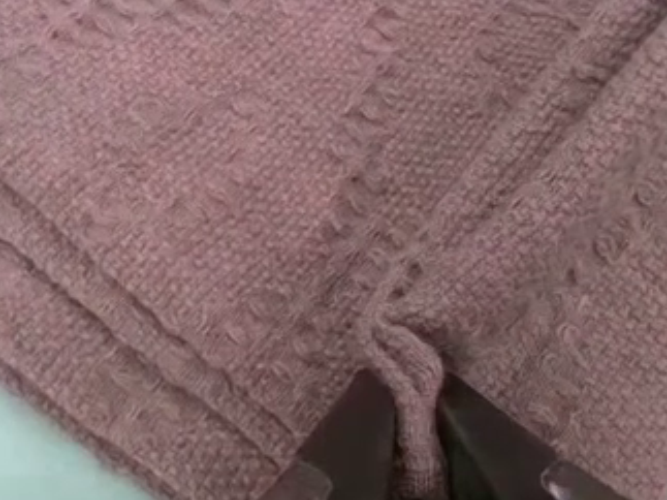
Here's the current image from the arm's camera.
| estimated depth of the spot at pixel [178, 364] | 14 centimeters. |
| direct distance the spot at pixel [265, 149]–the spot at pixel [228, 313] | 4 centimeters. |
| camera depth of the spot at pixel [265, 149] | 16 centimeters. |
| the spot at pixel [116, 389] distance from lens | 14 centimeters. |
